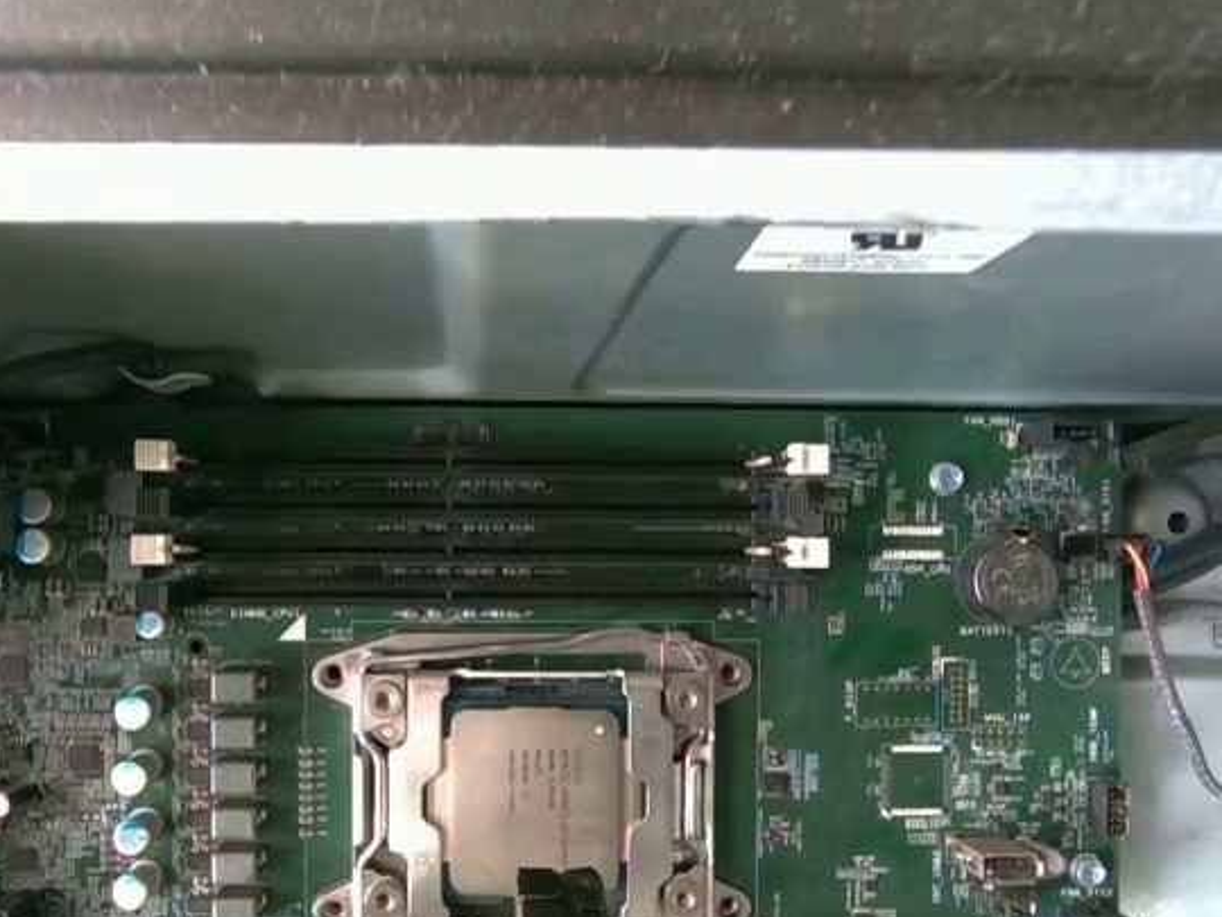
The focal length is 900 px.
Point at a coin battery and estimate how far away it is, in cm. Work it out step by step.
Location: (1010, 583)
Endpoints: (956, 577), (1057, 577)
Span in the image = 1057 - 956 = 101 px
True span: about 2.3 cm
Distance = focal length * true span / span in the image = 900 * 2.3 / 101 = 20.5 cm
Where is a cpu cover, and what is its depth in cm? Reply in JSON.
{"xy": [693, 770], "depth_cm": 20.5}
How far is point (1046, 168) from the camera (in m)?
0.064
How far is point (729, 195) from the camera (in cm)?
6.3
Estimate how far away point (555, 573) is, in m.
0.209
